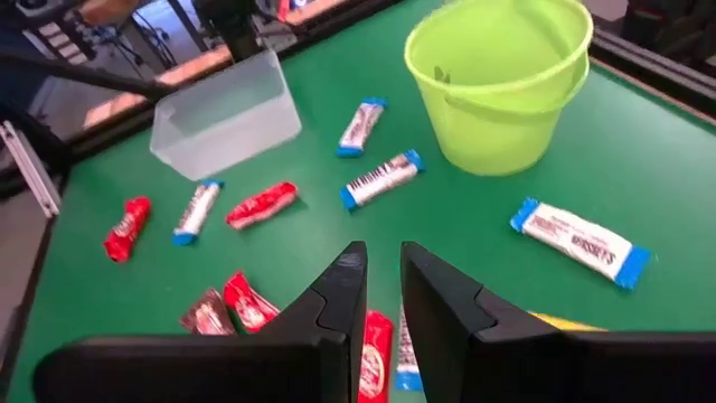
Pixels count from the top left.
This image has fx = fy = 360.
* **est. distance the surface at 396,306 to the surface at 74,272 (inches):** 16.0
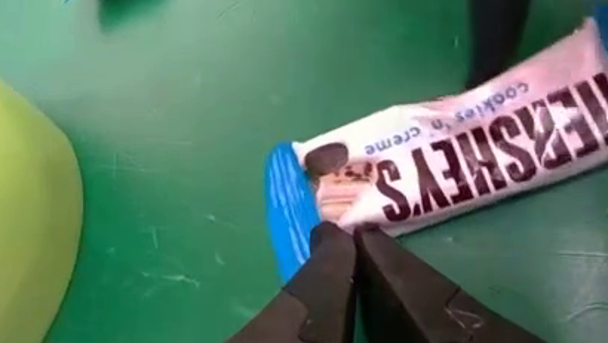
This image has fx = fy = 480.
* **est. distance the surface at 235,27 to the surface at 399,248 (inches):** 2.9
